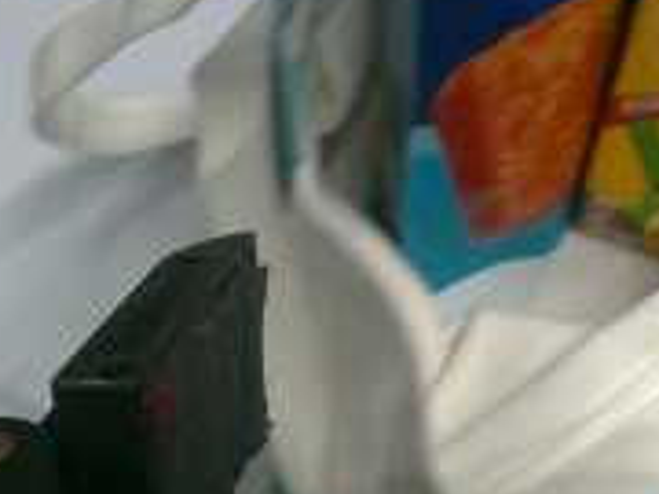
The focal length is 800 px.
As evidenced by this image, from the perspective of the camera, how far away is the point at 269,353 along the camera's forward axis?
0.609 feet

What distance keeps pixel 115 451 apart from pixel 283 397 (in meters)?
0.107

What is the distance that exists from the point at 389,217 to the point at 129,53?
0.184 meters

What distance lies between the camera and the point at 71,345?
27.1 centimetres

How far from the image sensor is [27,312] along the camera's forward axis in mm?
280

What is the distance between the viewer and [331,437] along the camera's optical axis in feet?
0.529

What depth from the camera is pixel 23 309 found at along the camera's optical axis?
0.282 meters

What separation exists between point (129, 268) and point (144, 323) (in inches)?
8.35

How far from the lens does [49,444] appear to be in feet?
0.235

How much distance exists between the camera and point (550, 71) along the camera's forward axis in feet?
0.699

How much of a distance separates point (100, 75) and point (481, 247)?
0.190 m

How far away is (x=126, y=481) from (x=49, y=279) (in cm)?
22.9

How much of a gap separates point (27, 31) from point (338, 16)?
226mm

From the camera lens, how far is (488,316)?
202 millimetres

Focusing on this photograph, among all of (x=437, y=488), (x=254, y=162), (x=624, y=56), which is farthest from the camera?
(x=624, y=56)

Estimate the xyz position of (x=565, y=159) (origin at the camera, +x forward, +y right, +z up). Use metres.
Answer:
(0.246, 0.075, 0.028)

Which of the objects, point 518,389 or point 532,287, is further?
point 532,287

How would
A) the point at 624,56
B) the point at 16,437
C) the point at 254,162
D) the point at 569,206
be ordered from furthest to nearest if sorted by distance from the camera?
the point at 569,206, the point at 624,56, the point at 254,162, the point at 16,437

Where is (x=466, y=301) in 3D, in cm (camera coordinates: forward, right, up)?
(26.8, 4.7, -1.9)

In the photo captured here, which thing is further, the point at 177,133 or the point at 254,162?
the point at 177,133

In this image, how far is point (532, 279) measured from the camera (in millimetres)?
274

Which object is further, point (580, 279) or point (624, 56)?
point (580, 279)

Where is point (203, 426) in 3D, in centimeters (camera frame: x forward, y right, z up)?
(8.4, -1.3, -1.9)
